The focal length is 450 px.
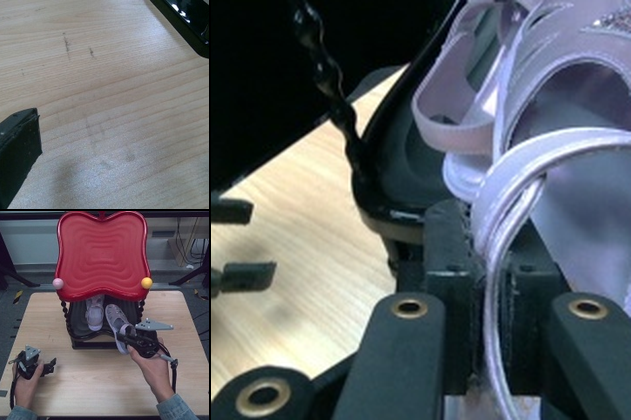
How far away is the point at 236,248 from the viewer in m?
0.439

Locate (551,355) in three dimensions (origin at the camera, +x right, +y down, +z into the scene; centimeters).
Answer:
(2.2, 2.4, 7.4)

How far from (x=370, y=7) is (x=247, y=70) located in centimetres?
51.1

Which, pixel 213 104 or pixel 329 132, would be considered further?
pixel 213 104

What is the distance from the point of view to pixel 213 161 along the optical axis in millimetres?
1017

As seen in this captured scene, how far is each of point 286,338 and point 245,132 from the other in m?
0.812

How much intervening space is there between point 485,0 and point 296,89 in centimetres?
96.9

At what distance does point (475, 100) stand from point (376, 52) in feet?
4.194

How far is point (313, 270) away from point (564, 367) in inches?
13.58

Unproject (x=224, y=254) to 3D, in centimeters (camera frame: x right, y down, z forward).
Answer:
(-19.0, 4.3, 43.7)

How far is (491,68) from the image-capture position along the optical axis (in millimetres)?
272

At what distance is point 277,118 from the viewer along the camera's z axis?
1.094 meters

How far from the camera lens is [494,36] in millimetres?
299

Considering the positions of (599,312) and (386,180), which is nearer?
(599,312)

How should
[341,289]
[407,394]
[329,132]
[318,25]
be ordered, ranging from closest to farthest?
[407,394], [318,25], [341,289], [329,132]

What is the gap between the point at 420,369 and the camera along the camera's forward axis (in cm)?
6.0

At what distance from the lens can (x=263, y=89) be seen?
1042 mm

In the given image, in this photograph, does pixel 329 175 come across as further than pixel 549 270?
Yes

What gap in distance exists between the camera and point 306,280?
1.263 ft

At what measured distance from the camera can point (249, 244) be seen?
0.438 meters

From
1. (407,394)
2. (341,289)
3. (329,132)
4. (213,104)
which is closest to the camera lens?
(407,394)

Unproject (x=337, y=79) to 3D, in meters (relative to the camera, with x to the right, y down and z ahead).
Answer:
(-0.049, -0.077, 0.265)

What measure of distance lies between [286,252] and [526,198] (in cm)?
35.8
